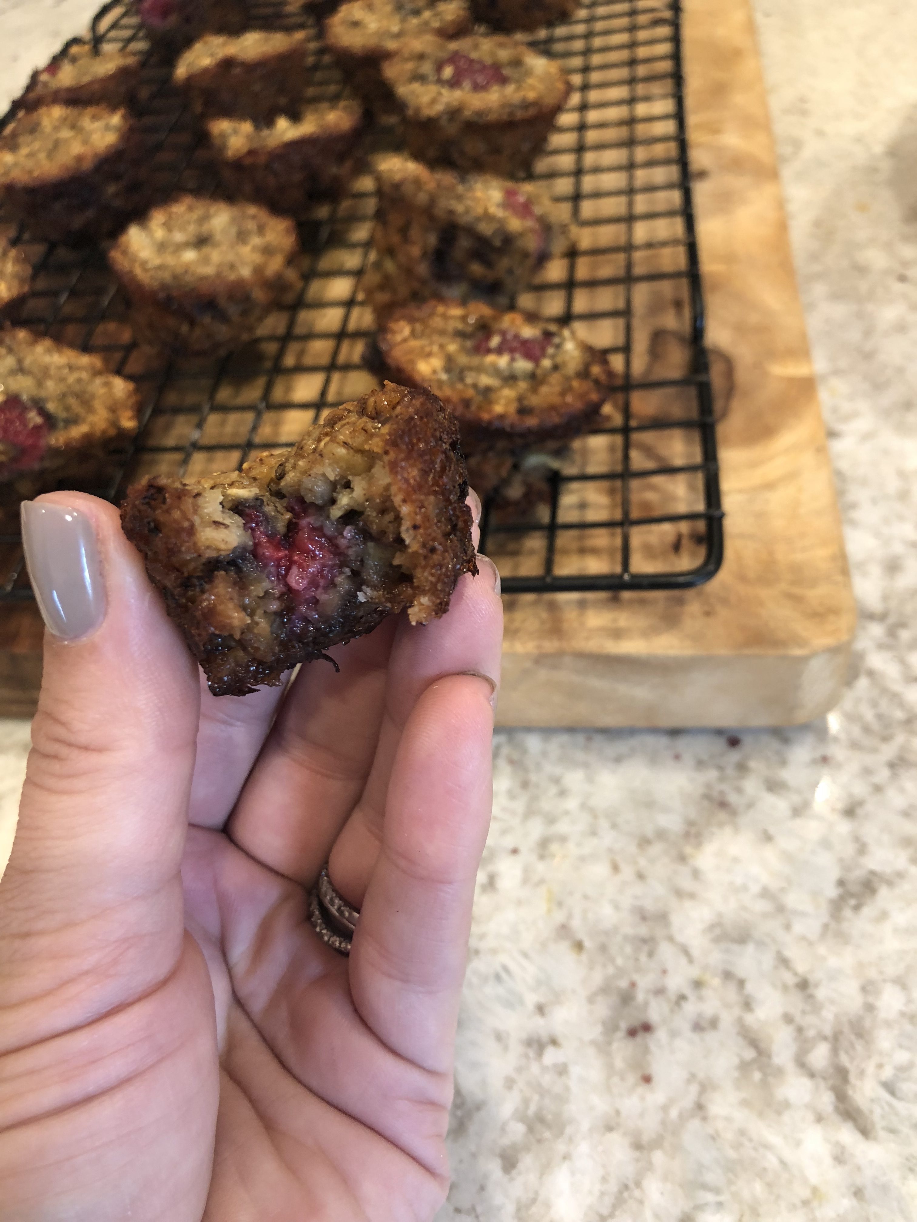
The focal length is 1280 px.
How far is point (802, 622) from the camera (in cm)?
23.1
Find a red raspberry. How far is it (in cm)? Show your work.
Pixel: (514, 345)
Opposite edges: (476, 344), (549, 347)
Apparent size = sqrt((549 - 476)**2 + (347 - 344)**2) = 73 px
Real size ~ 1.5 cm
Depth = focal length * real size / apparent size = 1280 * 1.5 / 73 = 26.3 cm
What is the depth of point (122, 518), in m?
0.165
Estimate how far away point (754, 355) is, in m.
0.280
